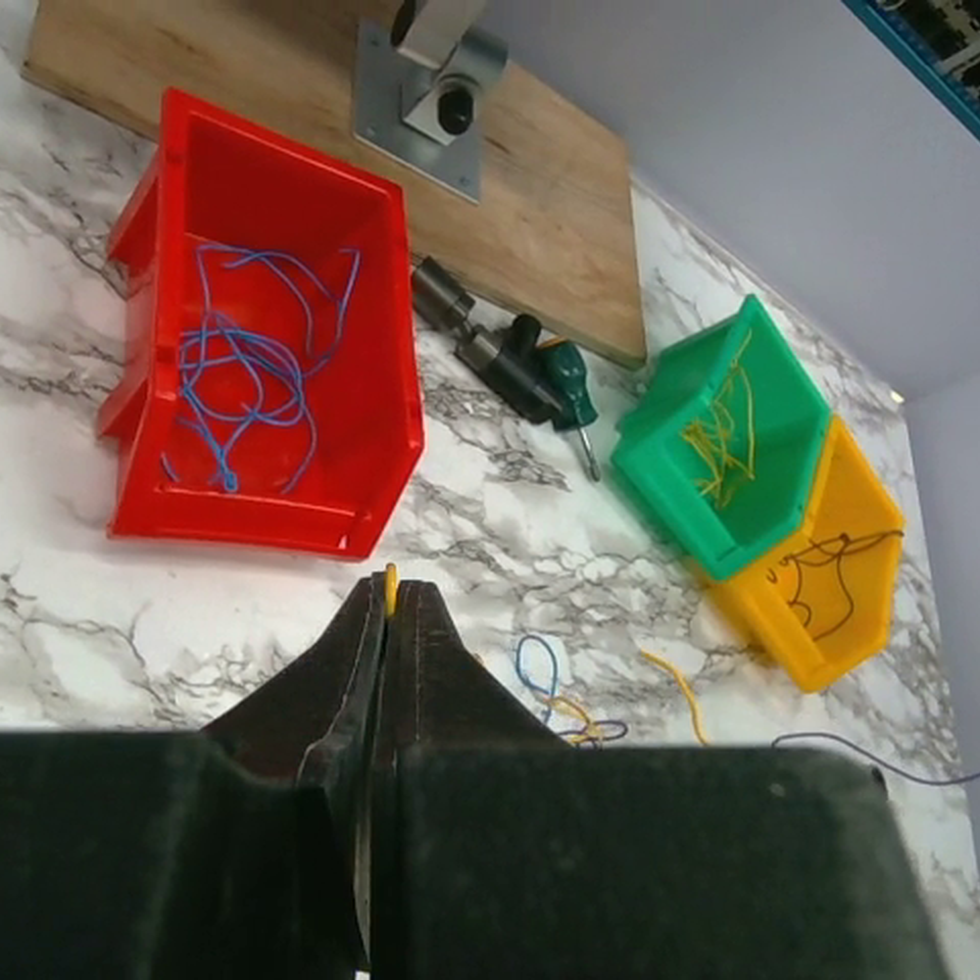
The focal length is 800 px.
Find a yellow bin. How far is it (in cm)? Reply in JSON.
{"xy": [811, 601], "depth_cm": 62.7}
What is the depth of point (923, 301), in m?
0.821
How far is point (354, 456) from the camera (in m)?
0.382
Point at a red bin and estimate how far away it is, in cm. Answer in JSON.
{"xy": [227, 192], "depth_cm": 37.3}
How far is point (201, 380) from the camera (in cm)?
37.9
